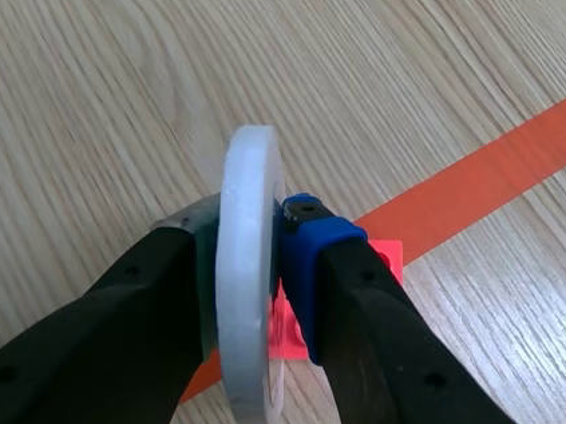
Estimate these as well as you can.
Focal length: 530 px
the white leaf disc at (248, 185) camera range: 93 millimetres
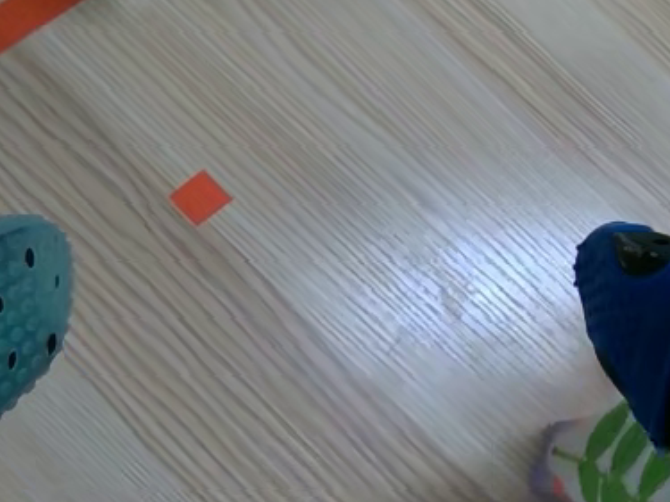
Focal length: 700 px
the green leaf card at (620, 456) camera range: 255 millimetres
